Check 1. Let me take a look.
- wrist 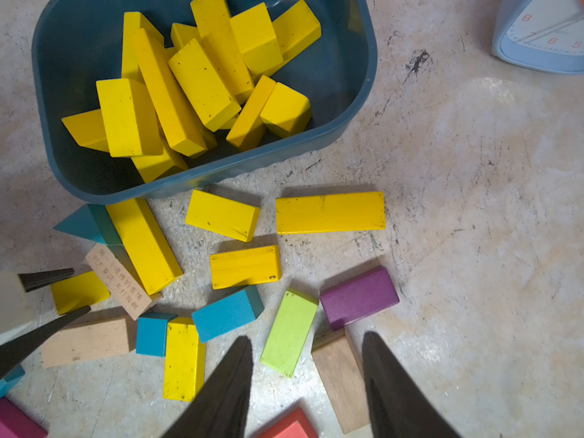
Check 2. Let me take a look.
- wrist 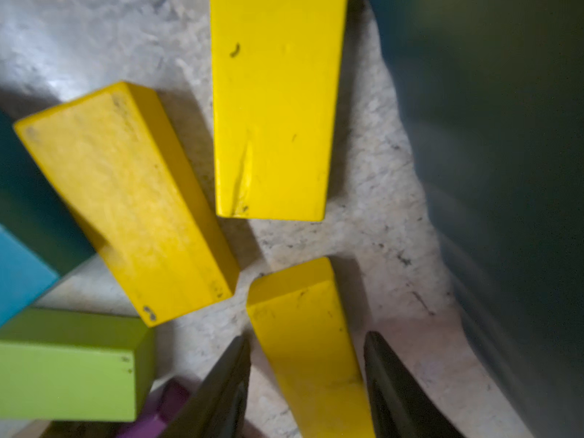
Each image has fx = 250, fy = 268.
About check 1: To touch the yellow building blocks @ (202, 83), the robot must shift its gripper 8.1 cm to the left, 8.9 cm up and 14.8 cm forward.
